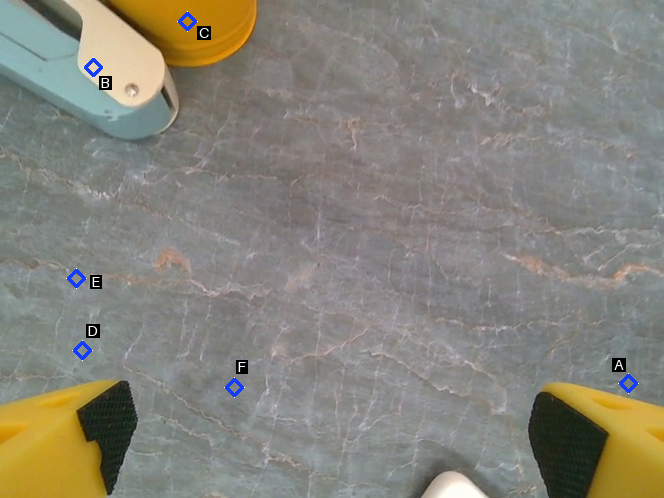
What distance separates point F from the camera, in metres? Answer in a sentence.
Looking through the camera, point F is about 0.232 meters away.
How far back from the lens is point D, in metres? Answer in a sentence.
The picture puts point D at a depth of 0.219 meters.
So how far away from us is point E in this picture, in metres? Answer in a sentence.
The camera's distance to point E comes out to 0.223 meters.
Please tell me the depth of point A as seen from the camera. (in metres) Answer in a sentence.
From the lens, point A is about 0.288 meters away.
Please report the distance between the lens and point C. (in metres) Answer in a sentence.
The picture puts point C at a depth of 0.217 meters.
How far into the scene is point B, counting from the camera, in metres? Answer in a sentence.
Relative to the camera, point B sits at a depth of 0.204 meters.
